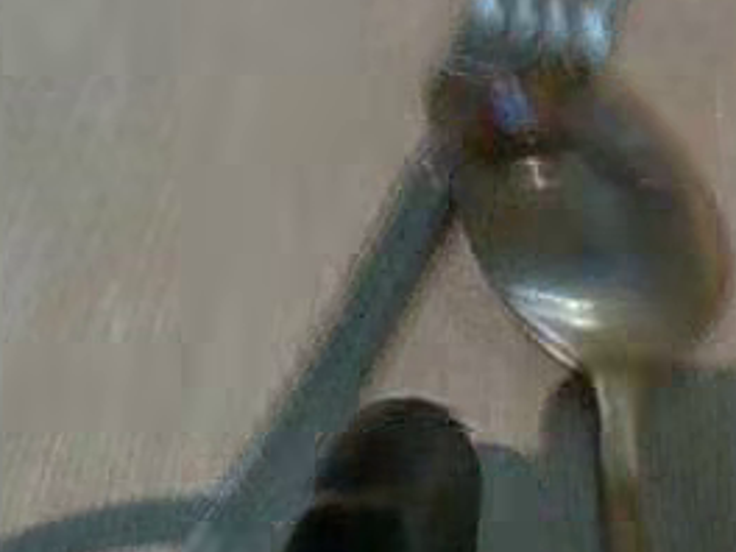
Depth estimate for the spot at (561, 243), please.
Approx. 0.158 metres.

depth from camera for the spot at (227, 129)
Approx. 0.183 metres.

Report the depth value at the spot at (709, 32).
Approx. 0.193 metres.

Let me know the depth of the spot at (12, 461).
Approx. 0.147 metres.

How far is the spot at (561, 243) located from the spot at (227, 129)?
Approx. 0.058 metres.

